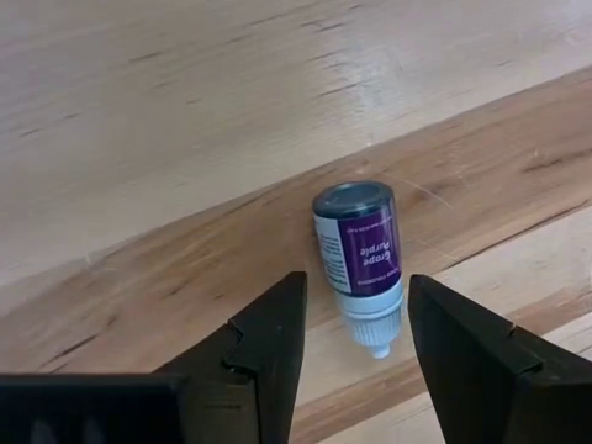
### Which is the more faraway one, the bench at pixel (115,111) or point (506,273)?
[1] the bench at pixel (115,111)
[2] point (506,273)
[2] point (506,273)

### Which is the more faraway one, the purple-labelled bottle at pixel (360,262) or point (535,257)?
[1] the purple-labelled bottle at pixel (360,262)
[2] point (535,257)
[2] point (535,257)

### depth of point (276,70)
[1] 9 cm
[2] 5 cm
[1] 9 cm

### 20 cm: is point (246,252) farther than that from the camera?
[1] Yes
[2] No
[2] No

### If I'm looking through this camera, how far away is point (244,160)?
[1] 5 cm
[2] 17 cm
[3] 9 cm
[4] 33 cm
[3] 9 cm

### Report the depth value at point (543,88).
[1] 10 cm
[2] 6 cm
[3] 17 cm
[1] 10 cm

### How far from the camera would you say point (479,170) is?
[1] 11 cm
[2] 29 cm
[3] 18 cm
[1] 11 cm

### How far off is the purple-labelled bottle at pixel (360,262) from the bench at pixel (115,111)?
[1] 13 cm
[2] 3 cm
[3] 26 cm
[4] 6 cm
[4] 6 cm

